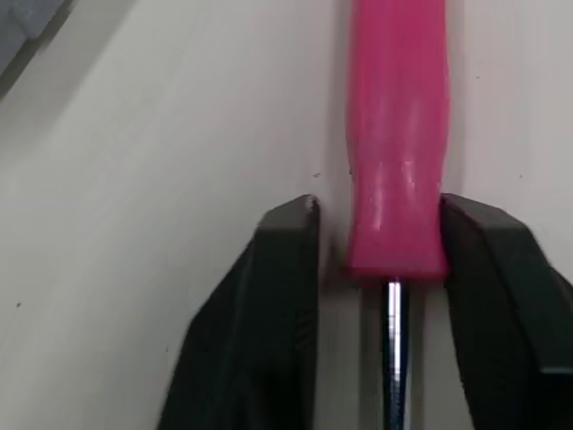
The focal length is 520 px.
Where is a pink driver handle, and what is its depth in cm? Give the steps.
Pixel: (397, 125)
Edge pixels: (350, 80), (446, 80)
Span in the image = 446 - 350 = 96 px
Real span ≈ 1.8 cm
Depth = focal length · real span / span in the image = 520 · 1.8 / 96 = 9.8 cm
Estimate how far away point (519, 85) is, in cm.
11.6
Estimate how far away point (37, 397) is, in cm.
9.1
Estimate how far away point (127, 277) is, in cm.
9.9
